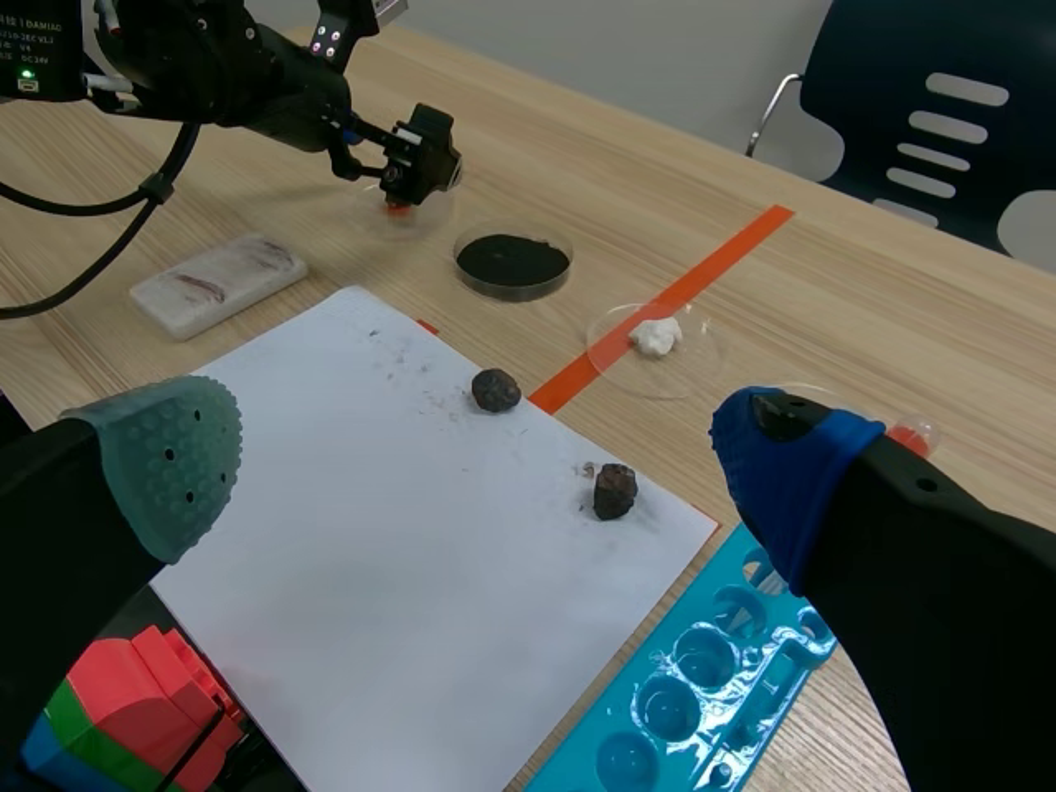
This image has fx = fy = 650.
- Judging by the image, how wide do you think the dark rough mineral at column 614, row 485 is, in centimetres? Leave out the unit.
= 2.2
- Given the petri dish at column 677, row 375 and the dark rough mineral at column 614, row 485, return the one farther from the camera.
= petri dish
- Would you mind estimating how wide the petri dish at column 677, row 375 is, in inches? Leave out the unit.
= 3.6
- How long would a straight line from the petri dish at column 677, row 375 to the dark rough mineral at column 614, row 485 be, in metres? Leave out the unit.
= 0.114
